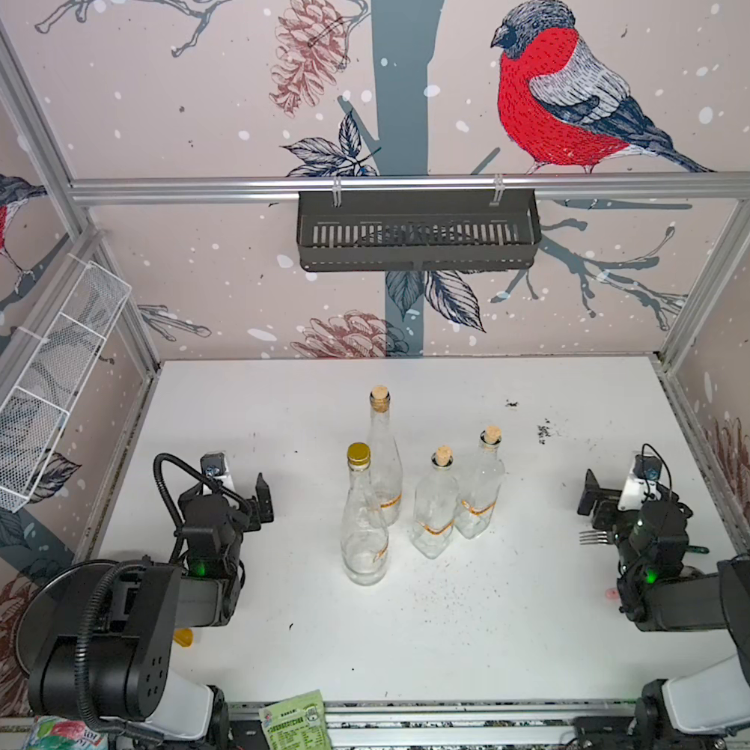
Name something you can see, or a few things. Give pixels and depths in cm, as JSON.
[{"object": "green snack packet", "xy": [298, 735], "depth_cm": 74.8}, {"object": "black hanging metal basket", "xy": [337, 230], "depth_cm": 95.2}, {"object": "white wire mesh basket", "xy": [1, 473], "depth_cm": 72.8}, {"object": "small corked glass bottle", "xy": [433, 528], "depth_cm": 85.0}]
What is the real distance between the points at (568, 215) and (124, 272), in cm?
87.5
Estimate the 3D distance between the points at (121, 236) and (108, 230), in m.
0.024
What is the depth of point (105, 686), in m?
0.439
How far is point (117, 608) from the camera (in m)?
0.516
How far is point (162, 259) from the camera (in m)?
1.076
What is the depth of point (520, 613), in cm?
87.5
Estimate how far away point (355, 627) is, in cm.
86.5
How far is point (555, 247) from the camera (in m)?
1.068
